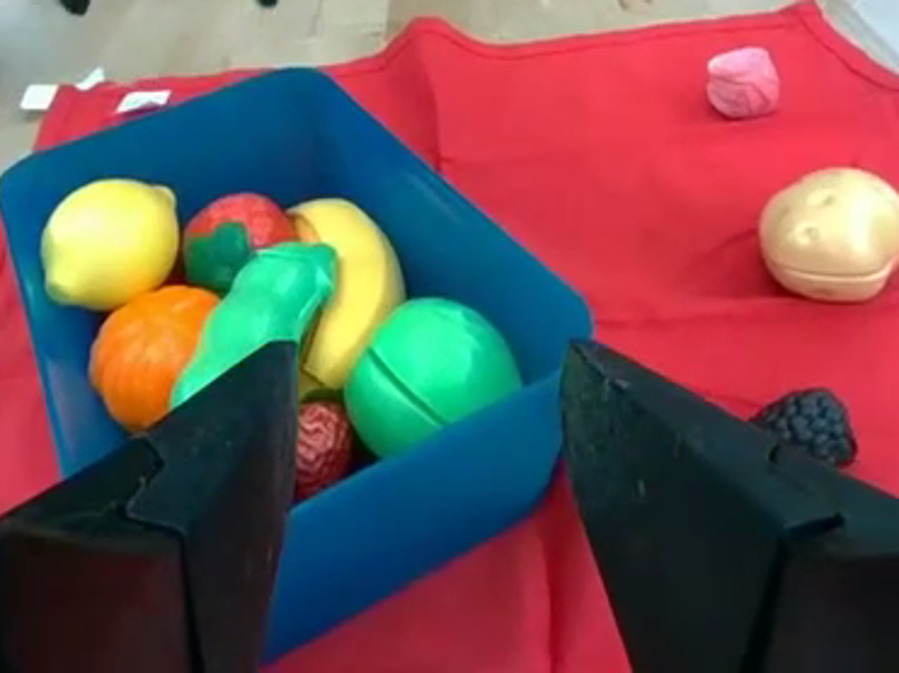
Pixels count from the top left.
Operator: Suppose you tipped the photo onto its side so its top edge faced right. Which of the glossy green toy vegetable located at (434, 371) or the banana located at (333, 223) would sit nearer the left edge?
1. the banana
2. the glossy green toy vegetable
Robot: 2. the glossy green toy vegetable
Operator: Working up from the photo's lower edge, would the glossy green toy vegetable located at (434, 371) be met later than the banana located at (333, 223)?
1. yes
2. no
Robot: 2. no
